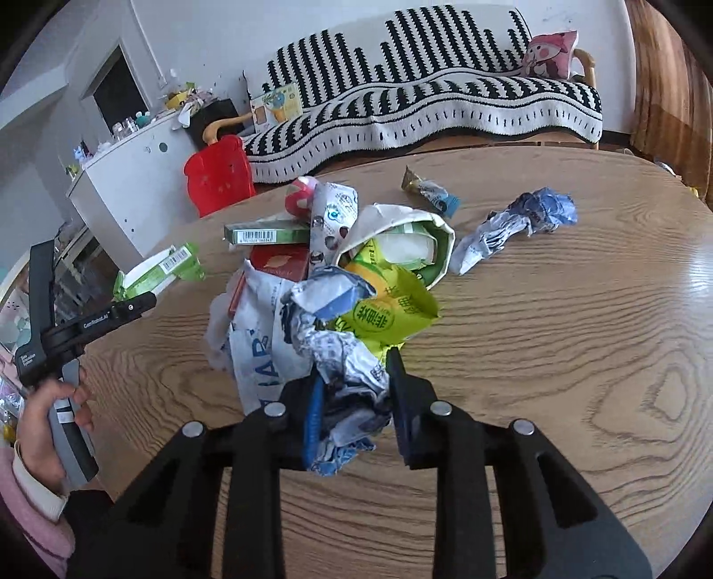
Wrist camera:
Prompt: Quick one: the point at 148,139 nearer the lens than the point at 530,233?
Response: nope

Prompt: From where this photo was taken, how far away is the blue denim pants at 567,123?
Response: blue denim pants not visible

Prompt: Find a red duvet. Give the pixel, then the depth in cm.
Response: no red duvet visible

Prompt: Can you tell me whether the point at 247,328 or the point at 282,154 is closer to the camera?
Response: the point at 247,328

Prompt: Give a pixel on a crumpled blue-and-white foil wrapper, and its distance along the optical axis in cm.
Response: 343,356, 9.7 centimeters

